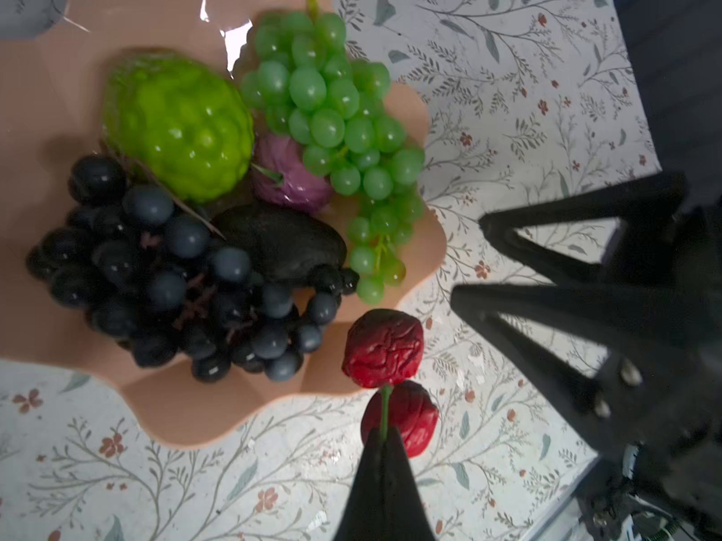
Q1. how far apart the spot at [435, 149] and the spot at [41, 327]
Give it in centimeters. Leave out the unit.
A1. 29.4

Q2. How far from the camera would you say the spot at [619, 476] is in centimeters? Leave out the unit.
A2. 34.1

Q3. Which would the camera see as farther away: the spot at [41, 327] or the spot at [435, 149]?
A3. spot at [435, 149]

